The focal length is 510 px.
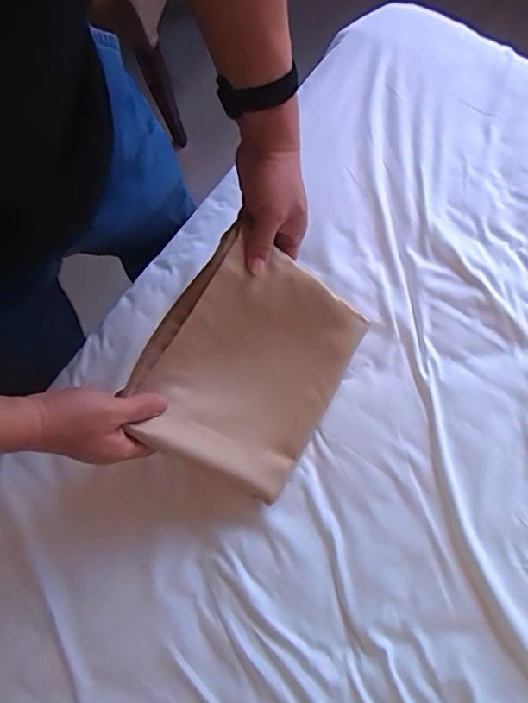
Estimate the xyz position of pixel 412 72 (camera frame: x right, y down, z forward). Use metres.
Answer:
(0.228, -0.420, 0.791)

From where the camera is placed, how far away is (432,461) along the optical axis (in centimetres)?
63.5

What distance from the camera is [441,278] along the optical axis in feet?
2.30

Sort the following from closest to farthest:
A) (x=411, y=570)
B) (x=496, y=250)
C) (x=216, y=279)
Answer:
(x=216, y=279) → (x=411, y=570) → (x=496, y=250)

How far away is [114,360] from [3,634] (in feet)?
1.20

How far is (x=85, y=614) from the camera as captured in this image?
61.9 cm

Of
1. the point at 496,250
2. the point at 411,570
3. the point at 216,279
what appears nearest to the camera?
the point at 216,279

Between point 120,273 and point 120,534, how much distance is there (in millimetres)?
593

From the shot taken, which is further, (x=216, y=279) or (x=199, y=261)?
(x=199, y=261)

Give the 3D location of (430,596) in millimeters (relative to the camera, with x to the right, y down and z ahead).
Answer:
(204, 301, 587)

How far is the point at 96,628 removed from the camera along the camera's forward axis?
615 millimetres

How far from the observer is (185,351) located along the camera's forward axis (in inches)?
22.13

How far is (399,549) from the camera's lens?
605 mm

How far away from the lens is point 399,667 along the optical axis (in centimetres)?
57.4

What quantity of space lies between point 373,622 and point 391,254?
0.49 meters

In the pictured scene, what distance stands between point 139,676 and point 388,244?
2.132 feet

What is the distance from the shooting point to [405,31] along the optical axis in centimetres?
81.2

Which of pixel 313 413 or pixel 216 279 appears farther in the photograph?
pixel 313 413

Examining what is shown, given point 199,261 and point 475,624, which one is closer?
point 475,624

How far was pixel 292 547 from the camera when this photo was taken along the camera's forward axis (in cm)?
61.9

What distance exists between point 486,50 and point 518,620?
0.83m

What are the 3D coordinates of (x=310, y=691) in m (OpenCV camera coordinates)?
(0.055, 0.405, 0.572)

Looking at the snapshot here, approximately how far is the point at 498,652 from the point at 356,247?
0.55 metres
